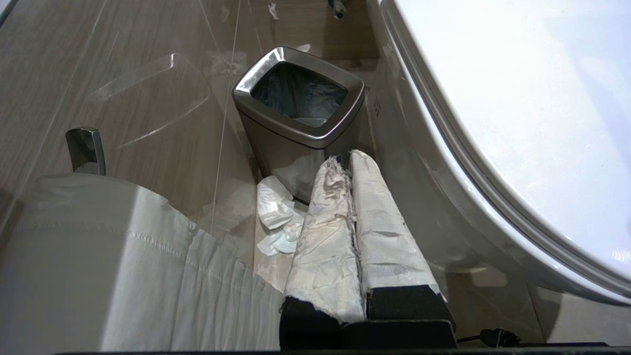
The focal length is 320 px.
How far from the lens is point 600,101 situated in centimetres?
34.5

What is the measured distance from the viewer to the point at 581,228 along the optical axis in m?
0.289

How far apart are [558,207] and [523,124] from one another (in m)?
0.094

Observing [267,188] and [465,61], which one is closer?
[465,61]

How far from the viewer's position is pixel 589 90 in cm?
35.1

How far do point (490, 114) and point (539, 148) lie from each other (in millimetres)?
59

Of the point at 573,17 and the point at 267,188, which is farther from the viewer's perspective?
the point at 267,188

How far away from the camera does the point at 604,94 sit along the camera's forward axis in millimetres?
348

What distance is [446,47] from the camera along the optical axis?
391mm

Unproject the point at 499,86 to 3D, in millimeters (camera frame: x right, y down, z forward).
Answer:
(209, -110, 361)

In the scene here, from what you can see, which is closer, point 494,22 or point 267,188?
point 494,22

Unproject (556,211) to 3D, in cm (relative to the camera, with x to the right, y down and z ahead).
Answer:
(22.6, 2.7, 29.7)

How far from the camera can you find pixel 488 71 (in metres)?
0.371

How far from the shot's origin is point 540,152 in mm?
323

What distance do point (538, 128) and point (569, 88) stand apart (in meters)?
0.071

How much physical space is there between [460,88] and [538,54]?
112 mm

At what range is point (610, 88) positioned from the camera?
350 mm

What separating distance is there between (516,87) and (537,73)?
0.034 meters

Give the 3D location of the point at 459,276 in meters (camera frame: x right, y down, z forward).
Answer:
(0.314, 0.206, 0.698)

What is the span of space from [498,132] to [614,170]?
11.0cm

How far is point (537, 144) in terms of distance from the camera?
328 mm
